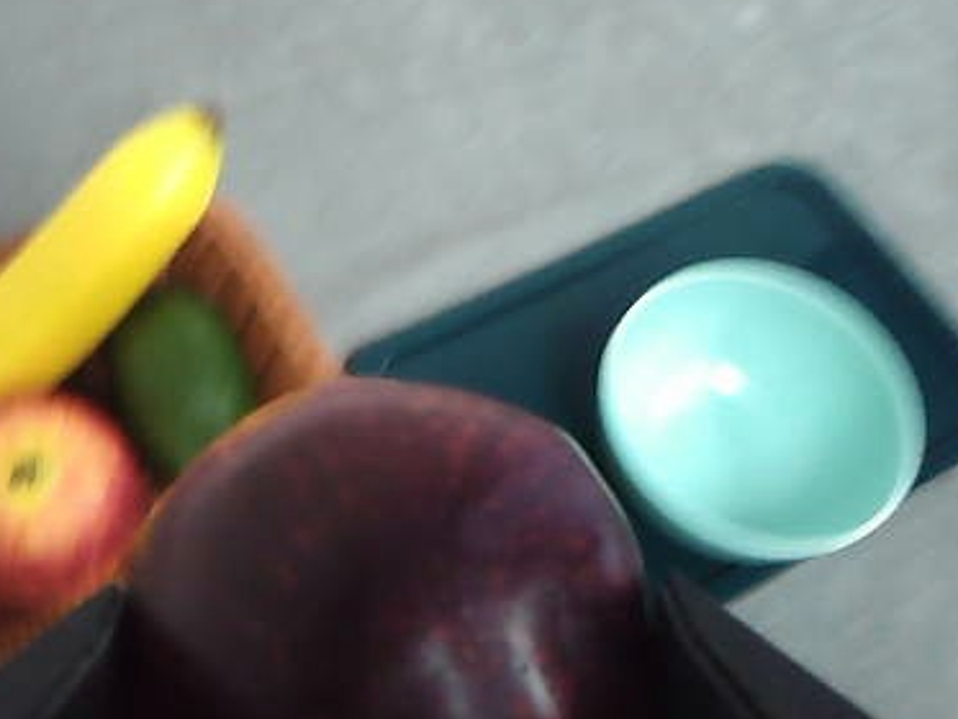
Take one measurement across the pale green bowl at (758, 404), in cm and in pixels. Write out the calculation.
Real size ≈ 12.3 cm
Edges: (761, 260), (761, 561)
Apparent size = 561 − 260 = 301 px
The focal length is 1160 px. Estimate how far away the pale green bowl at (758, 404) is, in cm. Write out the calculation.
Depth = focal length × real size / apparent size = 1160 × 12.3 / 301 = 47.4 cm
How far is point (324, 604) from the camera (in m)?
0.103
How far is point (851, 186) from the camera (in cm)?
57.0
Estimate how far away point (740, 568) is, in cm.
46.7
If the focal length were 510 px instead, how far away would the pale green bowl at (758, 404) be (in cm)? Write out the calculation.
Depth = focal length × real size / apparent size = 510 × 12.3 / 301 = 20.8 cm
